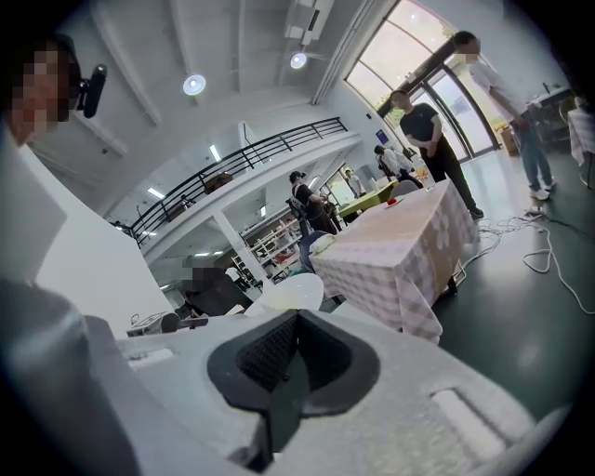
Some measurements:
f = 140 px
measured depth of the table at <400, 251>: 0.34 meters
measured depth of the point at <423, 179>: 0.54 meters
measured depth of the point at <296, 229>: 3.74 meters
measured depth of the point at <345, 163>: 5.31 meters
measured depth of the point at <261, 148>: 3.61 meters
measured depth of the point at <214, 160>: 4.01 meters
